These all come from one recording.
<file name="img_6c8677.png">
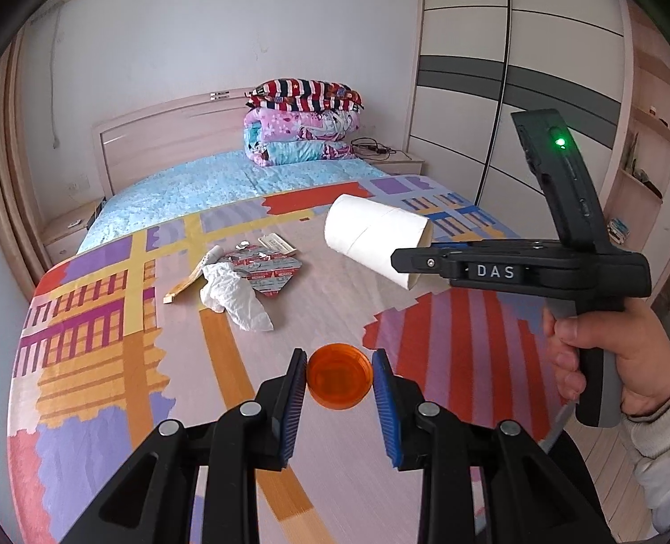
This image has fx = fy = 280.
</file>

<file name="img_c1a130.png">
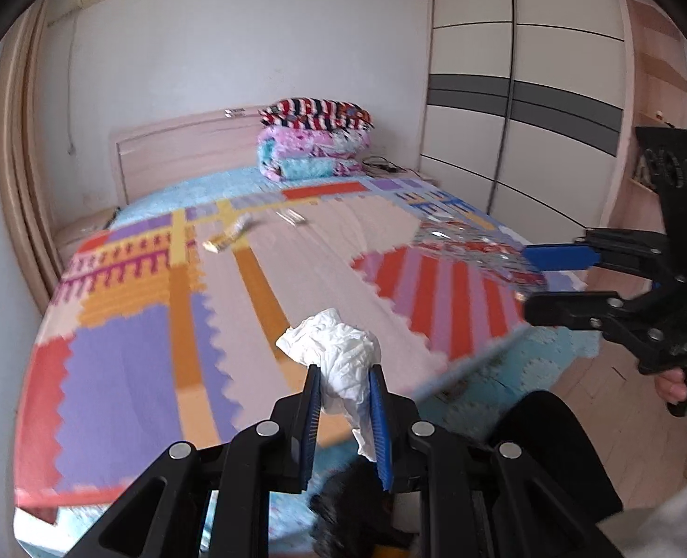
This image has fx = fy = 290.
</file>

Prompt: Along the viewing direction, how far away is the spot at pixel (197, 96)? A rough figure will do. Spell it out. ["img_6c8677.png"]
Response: one hundred thirty-two centimetres

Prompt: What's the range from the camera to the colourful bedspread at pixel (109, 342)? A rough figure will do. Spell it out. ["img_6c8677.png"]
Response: twenty centimetres

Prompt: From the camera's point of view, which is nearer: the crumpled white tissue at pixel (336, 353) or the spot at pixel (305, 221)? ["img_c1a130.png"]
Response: the crumpled white tissue at pixel (336, 353)

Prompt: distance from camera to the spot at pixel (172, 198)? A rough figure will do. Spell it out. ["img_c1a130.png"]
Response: one hundred forty-three centimetres

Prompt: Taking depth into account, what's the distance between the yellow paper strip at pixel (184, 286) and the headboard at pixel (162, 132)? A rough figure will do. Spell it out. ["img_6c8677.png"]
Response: one hundred seventy-one centimetres

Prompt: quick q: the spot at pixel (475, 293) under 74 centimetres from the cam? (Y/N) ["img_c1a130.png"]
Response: Y

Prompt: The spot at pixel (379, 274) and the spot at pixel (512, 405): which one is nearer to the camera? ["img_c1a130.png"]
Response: the spot at pixel (379, 274)

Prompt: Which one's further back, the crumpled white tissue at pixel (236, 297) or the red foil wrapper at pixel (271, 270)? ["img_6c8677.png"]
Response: the red foil wrapper

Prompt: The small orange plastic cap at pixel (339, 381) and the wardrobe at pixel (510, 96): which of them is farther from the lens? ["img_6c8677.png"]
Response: the wardrobe

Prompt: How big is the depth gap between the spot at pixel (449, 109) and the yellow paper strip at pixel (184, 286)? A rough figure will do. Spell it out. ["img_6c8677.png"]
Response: one hundred forty-six centimetres

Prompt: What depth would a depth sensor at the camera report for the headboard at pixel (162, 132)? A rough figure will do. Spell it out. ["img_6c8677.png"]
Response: one hundred thirty-four centimetres

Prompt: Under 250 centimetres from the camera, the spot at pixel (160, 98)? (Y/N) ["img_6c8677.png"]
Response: Y

